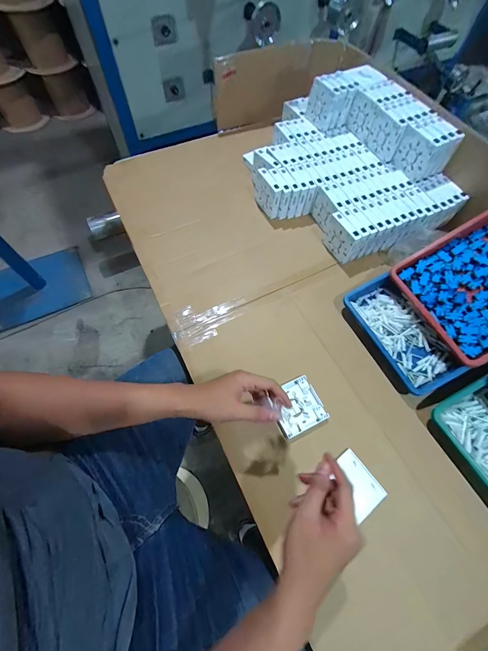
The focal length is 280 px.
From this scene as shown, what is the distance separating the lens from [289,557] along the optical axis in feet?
1.014

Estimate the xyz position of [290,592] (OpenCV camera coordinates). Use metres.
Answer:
(0.047, 0.274, 0.291)

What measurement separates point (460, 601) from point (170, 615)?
403 millimetres

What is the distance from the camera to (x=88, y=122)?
2167mm

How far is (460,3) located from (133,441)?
91.21 inches

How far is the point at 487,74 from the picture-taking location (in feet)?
5.766

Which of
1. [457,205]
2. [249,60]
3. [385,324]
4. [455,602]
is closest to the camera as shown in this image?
[455,602]

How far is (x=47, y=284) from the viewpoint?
1533 millimetres

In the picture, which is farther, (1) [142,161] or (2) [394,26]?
(2) [394,26]

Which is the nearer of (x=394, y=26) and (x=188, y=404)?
(x=188, y=404)

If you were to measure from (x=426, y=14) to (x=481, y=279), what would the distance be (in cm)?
178.2

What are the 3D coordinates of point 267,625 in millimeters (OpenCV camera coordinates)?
(23, 300, 284)

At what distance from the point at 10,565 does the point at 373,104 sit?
1005mm

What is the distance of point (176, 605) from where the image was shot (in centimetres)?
35.2

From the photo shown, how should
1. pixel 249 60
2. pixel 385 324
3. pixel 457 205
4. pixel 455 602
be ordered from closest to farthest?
pixel 455 602 < pixel 385 324 < pixel 457 205 < pixel 249 60

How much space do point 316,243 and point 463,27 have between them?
177.7 centimetres

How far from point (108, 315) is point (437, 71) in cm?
232.1

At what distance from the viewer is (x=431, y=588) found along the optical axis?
415mm

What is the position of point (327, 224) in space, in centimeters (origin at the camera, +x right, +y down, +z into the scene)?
(20.7, -25.1, 70.5)

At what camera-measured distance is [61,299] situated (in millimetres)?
1533

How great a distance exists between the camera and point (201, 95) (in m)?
1.268

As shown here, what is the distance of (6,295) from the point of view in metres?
1.484

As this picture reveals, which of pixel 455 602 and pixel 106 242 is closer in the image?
pixel 455 602
